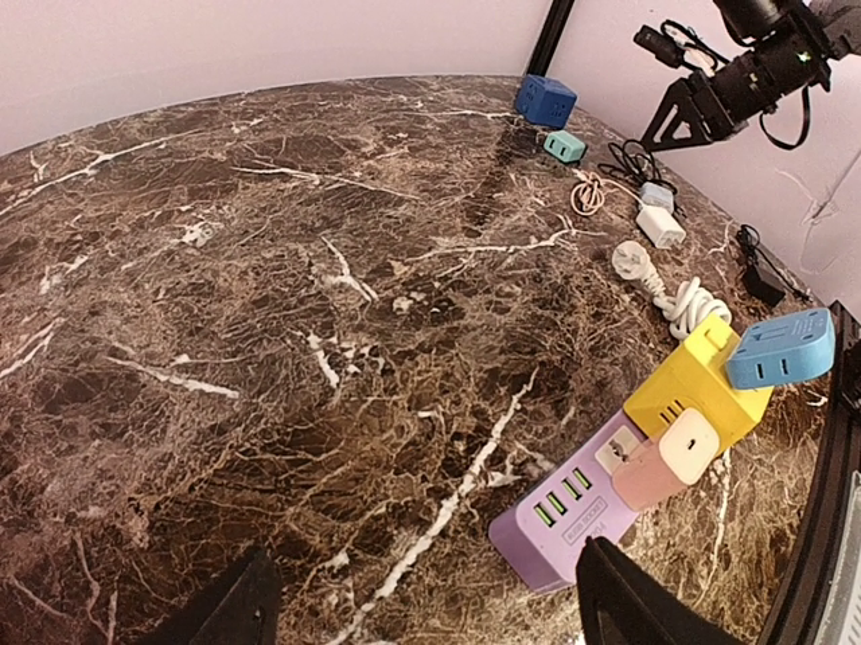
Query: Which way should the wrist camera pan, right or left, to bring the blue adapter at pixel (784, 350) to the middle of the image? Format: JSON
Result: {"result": "right"}
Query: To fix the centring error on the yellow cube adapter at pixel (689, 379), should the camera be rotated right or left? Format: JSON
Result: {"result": "right"}
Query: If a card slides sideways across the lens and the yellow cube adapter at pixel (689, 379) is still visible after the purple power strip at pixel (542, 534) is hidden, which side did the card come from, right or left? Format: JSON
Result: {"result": "left"}
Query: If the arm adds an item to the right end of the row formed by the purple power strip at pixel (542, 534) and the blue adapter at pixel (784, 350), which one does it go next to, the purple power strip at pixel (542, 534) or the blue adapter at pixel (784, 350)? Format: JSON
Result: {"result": "the blue adapter"}
